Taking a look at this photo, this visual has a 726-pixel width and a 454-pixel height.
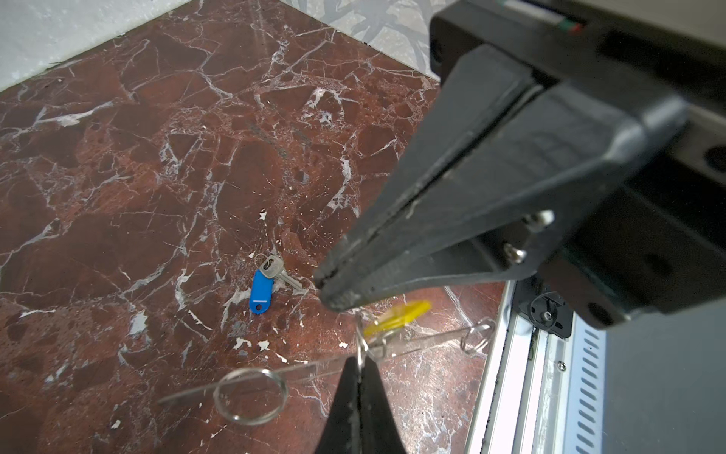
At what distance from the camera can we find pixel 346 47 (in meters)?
0.505

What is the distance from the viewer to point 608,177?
5.3 centimetres

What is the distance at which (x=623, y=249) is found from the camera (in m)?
0.072

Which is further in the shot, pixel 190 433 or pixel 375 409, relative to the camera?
pixel 190 433

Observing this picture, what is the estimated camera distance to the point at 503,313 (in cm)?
31.3

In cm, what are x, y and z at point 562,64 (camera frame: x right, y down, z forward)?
(4.7, -3.6, 6.0)

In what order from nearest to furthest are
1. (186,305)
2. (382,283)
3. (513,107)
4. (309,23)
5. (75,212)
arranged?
(513,107)
(382,283)
(186,305)
(75,212)
(309,23)

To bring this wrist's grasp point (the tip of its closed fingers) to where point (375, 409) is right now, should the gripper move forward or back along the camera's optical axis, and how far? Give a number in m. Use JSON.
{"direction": "back", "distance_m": 0.026}

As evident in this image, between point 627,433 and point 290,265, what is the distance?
40.5 centimetres

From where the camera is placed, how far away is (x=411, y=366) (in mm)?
273

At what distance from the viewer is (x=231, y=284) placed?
28.2 centimetres

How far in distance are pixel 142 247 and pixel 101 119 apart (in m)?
0.203

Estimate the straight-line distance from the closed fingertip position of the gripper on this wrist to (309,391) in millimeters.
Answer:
192

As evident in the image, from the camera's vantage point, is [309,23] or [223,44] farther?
[309,23]

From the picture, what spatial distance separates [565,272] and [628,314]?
0.018 meters

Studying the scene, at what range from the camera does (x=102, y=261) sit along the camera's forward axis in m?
0.273

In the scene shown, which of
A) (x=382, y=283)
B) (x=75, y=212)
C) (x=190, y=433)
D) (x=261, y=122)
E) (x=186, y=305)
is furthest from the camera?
(x=261, y=122)

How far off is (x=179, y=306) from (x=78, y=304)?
92 millimetres

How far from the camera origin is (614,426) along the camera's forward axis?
274 mm

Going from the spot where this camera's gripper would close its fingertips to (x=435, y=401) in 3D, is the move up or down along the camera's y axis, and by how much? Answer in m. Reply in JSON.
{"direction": "down", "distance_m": 0.118}

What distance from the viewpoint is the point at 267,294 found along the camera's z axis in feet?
0.918

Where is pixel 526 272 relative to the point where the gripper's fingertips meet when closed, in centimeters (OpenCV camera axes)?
(6.2, -3.5, 0.0)

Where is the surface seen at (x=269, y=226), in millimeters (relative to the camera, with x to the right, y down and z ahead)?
(-116, 0, 318)

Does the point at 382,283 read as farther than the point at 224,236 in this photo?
No

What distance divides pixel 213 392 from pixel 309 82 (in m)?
0.435

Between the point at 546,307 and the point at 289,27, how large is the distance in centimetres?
62.6

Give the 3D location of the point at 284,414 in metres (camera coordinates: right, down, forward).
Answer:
(-0.072, 0.166, 0.239)
